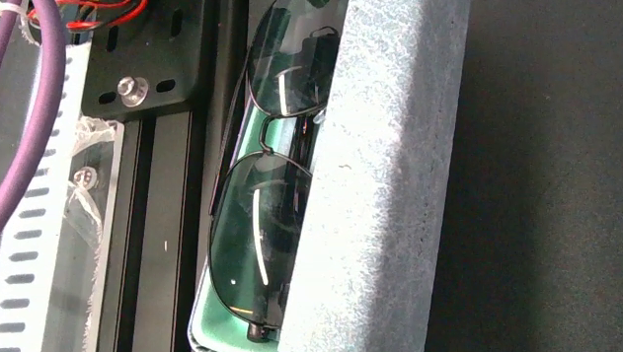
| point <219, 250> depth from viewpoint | 15.1 centimetres. |
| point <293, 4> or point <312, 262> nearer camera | Point <312, 262>. |
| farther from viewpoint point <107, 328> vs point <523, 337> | Point <107, 328>. |
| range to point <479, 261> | 14.4 centimetres. |
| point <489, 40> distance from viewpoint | 16.4 centimetres. |
